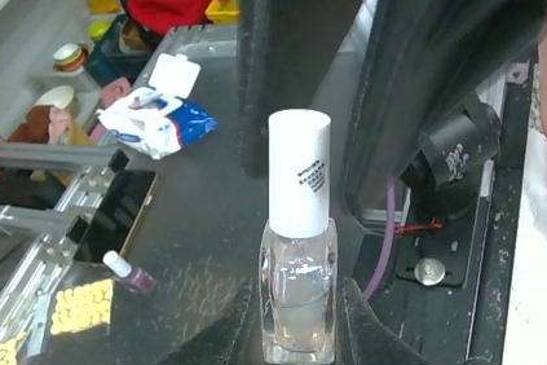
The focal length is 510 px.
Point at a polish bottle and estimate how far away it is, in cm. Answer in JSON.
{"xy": [298, 259], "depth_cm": 13.0}
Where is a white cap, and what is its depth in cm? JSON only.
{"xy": [300, 132], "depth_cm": 12.0}
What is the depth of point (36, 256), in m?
0.671
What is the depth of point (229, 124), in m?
0.720
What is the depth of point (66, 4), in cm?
241.0
